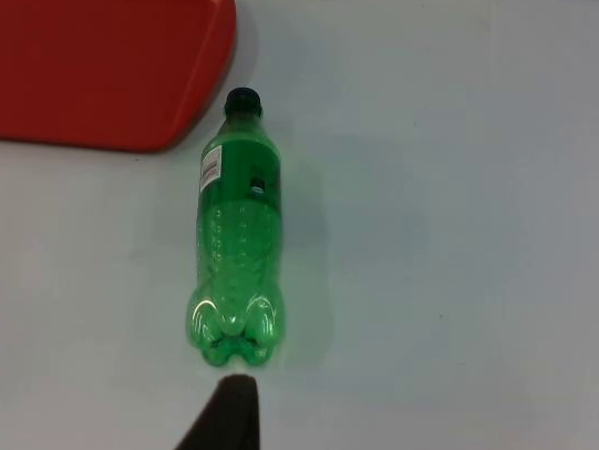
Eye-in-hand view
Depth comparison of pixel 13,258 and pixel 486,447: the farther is pixel 13,258.
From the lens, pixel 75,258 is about fifty centimetres away.
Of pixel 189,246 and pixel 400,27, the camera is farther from pixel 400,27.
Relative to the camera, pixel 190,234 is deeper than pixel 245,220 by seven centimetres.
